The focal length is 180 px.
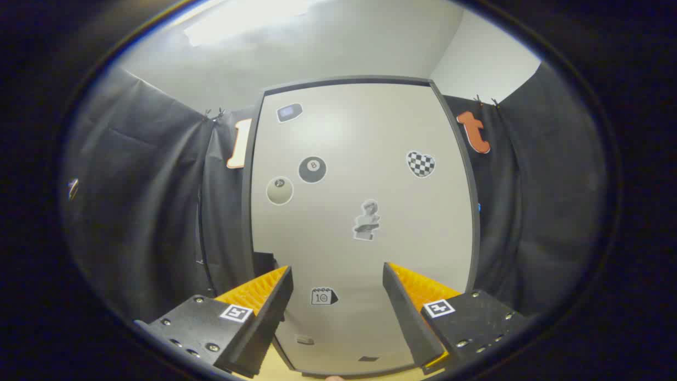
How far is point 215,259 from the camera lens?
0.611 metres

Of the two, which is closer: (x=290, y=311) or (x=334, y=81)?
(x=290, y=311)

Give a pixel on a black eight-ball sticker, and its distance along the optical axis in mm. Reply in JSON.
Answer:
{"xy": [313, 169], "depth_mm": 252}

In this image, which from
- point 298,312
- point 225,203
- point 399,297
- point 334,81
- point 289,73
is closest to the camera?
point 399,297

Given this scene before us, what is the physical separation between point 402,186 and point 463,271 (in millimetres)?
184

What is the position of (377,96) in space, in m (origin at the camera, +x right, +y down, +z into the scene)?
(0.069, -0.192, 0.275)

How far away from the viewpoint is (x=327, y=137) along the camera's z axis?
262 mm

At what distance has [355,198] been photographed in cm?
23.9

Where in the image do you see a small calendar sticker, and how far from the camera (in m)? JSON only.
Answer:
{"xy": [323, 296], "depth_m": 0.212}

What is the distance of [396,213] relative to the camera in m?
0.229

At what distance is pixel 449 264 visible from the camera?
8.09 inches

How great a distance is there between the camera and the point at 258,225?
240 millimetres

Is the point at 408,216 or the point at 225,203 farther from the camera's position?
the point at 225,203

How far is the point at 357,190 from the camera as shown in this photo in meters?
0.241

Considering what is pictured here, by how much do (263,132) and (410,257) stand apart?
1.046 feet

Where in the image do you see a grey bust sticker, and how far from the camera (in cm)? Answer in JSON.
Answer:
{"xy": [367, 219], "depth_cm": 23.1}

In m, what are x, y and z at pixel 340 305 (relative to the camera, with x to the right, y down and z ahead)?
(0.002, 0.187, 0.207)

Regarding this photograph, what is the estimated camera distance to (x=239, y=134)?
2.474 ft

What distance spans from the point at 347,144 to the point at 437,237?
0.200 metres

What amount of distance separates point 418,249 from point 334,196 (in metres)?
0.144

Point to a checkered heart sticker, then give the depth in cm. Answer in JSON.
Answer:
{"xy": [421, 164], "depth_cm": 24.1}
